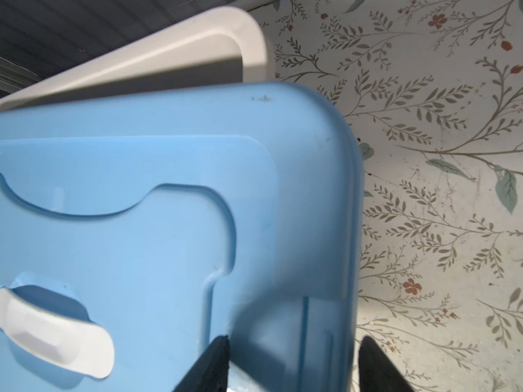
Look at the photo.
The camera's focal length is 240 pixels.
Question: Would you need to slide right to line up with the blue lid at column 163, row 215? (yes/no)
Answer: no

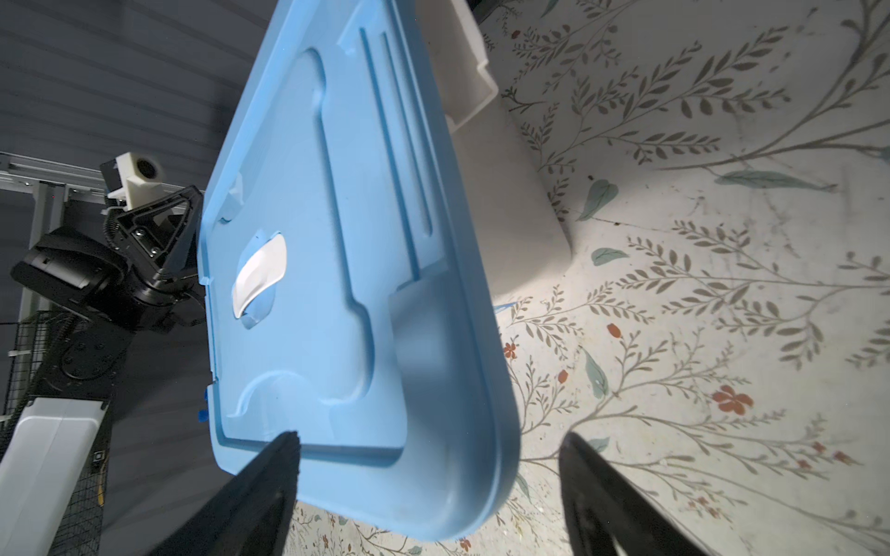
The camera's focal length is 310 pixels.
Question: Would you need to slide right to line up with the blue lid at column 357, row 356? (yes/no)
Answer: no

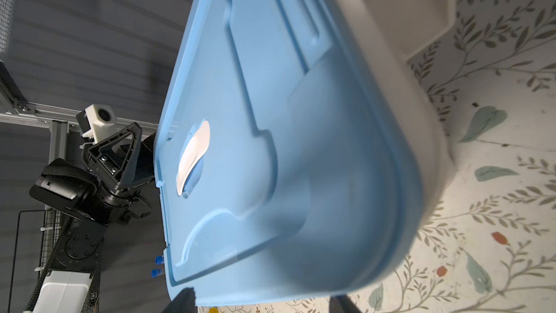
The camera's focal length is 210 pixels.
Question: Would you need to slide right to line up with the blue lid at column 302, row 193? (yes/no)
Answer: yes

